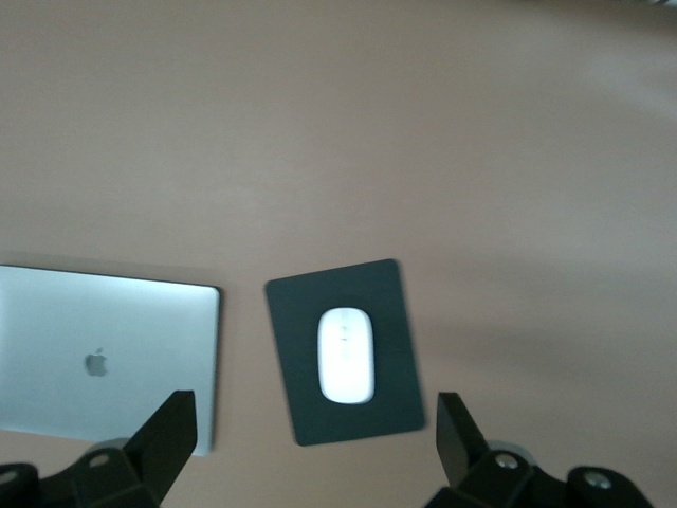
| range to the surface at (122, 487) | 9.1 cm. |
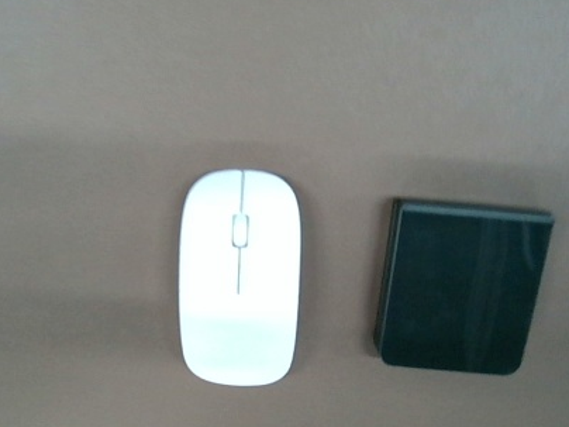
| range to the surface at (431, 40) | 25.7 cm. |
